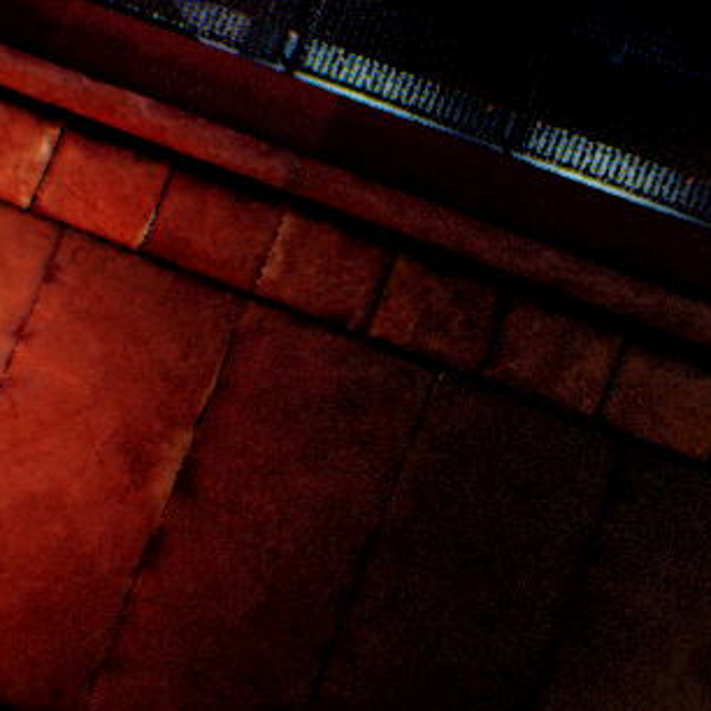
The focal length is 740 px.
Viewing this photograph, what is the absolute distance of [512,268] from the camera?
23.4 feet

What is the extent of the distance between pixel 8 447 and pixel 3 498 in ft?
1.65

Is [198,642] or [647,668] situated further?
[198,642]

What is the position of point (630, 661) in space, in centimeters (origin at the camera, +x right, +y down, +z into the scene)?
(264, 293, 661)

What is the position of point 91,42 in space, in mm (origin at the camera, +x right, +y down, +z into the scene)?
(-2652, -3239, 8622)

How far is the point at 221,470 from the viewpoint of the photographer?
7566 millimetres

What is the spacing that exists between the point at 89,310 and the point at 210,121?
2.30 m

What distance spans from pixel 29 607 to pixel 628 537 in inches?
231

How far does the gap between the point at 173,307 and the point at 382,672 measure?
163 inches

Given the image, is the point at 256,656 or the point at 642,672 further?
the point at 256,656

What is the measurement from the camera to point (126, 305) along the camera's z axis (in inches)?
313

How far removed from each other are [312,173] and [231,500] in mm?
3312

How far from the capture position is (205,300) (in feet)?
25.7

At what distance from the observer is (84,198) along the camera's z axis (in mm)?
8158

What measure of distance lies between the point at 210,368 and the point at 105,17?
3.96 meters

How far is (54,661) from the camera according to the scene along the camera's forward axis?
7.57 m

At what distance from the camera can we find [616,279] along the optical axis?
6.93 m

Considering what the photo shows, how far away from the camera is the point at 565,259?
7050 mm

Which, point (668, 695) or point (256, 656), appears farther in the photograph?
point (256, 656)

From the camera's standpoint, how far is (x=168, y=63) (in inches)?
332

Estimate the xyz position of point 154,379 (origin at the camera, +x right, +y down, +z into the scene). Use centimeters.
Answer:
(-191, 27, 780)
